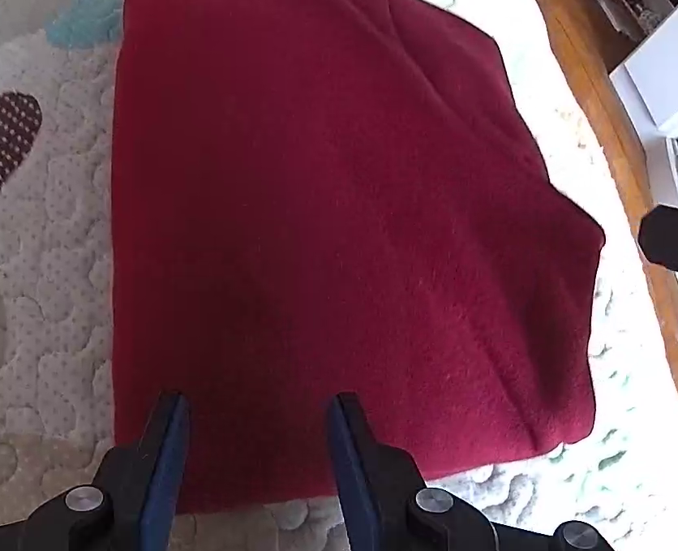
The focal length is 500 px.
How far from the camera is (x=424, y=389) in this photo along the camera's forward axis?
14.5 cm

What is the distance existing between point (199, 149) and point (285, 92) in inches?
1.50

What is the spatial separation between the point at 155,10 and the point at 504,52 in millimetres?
171

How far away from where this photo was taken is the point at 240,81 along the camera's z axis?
0.160 m

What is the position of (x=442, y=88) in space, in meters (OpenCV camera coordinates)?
(0.044, -0.075, 0.192)

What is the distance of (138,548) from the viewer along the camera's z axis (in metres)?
0.063

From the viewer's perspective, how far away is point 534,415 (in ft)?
0.512

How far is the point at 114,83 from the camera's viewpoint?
6.27 inches

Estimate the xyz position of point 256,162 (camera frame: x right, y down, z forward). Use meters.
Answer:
(-0.025, -0.035, 0.150)

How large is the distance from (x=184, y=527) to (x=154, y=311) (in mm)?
60

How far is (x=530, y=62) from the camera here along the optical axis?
0.239m

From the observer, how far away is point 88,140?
5.84 inches

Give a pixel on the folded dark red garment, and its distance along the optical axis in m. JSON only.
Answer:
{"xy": [327, 213], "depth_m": 0.152}

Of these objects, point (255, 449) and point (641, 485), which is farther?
point (641, 485)

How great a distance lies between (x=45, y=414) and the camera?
115 mm

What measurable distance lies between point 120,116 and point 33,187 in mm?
37

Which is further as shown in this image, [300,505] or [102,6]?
[102,6]
